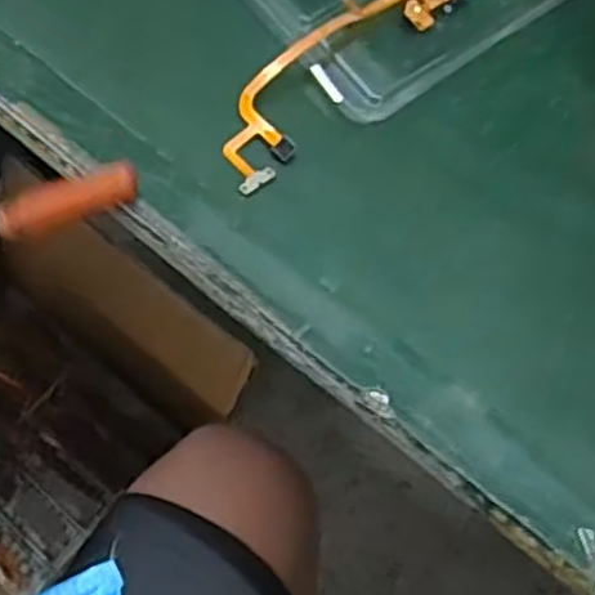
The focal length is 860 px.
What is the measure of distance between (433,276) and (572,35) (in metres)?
0.125

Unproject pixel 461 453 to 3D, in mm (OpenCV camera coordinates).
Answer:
(51, 49, 272)

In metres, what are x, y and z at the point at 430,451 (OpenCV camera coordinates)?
(0.041, 0.048, 0.272)

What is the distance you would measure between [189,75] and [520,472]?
180 millimetres

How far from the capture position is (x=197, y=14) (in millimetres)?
330

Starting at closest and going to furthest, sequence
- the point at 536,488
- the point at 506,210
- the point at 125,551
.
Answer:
the point at 536,488, the point at 506,210, the point at 125,551

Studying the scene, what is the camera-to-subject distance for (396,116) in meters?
0.322

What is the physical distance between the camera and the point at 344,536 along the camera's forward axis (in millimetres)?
974

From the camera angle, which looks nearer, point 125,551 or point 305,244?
point 305,244

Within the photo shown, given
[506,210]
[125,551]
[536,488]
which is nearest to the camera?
[536,488]

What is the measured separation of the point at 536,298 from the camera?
294 mm

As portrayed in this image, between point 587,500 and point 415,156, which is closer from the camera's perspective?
point 587,500

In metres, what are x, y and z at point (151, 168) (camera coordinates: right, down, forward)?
(-0.051, -0.045, 0.297)

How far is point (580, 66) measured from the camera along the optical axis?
343 millimetres

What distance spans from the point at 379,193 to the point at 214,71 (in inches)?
3.04

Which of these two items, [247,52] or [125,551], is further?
[125,551]

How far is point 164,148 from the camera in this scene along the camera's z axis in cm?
30.2

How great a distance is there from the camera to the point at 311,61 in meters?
0.324

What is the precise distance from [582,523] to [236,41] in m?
0.207

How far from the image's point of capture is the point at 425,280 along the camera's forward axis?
29.4 centimetres

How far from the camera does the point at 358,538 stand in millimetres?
972

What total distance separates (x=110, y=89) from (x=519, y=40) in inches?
6.23

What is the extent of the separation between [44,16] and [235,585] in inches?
11.29
